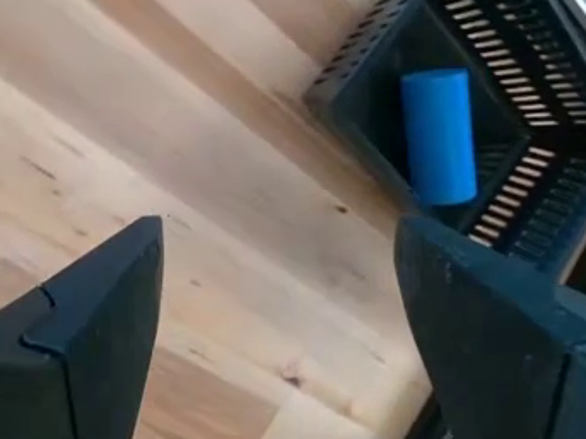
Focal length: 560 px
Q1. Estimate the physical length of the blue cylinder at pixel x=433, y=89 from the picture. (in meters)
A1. I make the blue cylinder at pixel x=433, y=89 about 0.064 m.

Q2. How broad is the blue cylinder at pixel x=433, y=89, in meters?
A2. It's about 0.030 m across.

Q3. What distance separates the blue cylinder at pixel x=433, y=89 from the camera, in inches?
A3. The blue cylinder at pixel x=433, y=89 sits about 10.3 in away.

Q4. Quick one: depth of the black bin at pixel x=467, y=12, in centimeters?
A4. The black bin at pixel x=467, y=12 sits about 26.8 cm away.

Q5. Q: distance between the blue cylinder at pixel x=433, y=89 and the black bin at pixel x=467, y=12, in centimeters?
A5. Roughly 4.3 cm.

